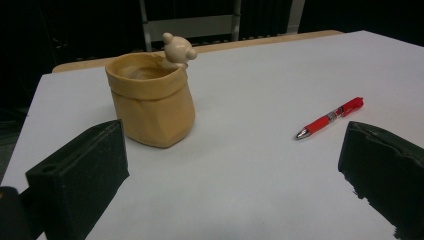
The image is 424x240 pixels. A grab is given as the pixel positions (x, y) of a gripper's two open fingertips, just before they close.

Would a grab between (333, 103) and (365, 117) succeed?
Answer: Yes

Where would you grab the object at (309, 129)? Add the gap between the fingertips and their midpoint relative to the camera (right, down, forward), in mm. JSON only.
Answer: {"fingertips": [[322, 112], [344, 124]], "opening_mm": 32, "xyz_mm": [155, -3, 277]}

